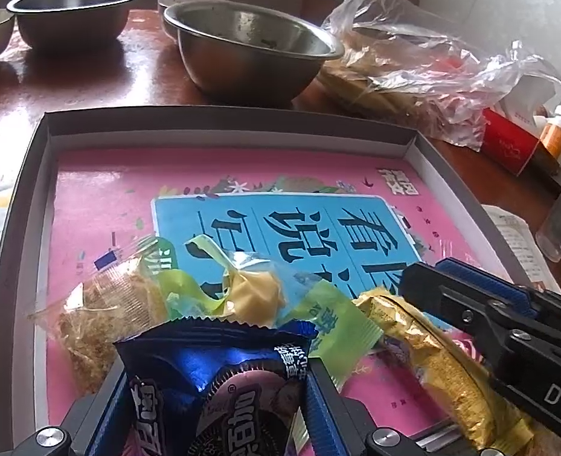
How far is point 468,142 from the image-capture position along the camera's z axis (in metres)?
0.409

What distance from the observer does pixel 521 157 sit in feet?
1.389

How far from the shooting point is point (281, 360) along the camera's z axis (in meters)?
0.106

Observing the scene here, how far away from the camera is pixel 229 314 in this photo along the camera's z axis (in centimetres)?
13.8

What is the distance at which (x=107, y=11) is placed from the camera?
325 millimetres

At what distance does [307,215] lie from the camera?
0.772ft

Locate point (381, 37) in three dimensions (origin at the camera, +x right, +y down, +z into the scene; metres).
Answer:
(0.111, -0.200, 0.347)

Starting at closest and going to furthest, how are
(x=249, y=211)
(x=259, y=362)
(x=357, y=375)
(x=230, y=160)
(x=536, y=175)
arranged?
(x=259, y=362) < (x=357, y=375) < (x=249, y=211) < (x=230, y=160) < (x=536, y=175)

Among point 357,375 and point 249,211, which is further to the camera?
point 249,211

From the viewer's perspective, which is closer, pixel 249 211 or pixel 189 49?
pixel 249 211

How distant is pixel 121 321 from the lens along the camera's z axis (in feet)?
0.396

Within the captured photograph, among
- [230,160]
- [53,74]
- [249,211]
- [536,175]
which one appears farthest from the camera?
[536,175]

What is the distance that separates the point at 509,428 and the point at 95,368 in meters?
0.162

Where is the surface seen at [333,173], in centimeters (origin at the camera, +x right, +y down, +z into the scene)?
(4.0, -4.1, 27.8)

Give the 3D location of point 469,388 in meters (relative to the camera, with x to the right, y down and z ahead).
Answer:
(0.078, 0.060, 0.126)

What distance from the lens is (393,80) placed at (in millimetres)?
339

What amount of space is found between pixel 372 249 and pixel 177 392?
0.171 metres

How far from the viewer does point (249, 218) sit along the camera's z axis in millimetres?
218

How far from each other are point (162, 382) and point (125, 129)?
186 millimetres

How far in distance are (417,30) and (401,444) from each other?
0.421 meters

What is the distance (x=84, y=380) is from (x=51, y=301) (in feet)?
0.179

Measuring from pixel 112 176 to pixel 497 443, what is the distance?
242 millimetres

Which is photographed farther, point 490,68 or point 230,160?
point 490,68
